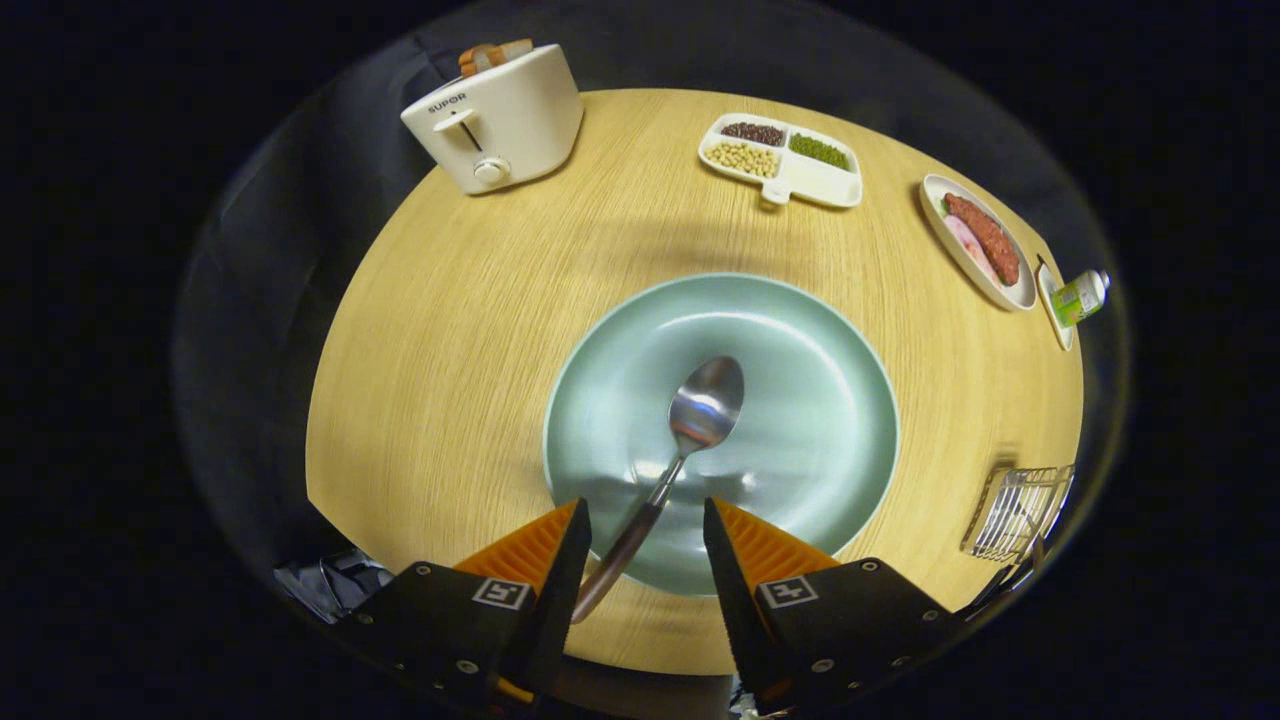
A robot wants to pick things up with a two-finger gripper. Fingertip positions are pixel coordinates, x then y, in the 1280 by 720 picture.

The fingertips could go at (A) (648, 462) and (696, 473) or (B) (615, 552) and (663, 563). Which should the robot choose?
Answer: A

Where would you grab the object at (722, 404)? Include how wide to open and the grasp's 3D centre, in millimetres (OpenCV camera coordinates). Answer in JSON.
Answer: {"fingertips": [[647, 459], [698, 474]], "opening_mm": 32, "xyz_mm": [14, 64, 185]}

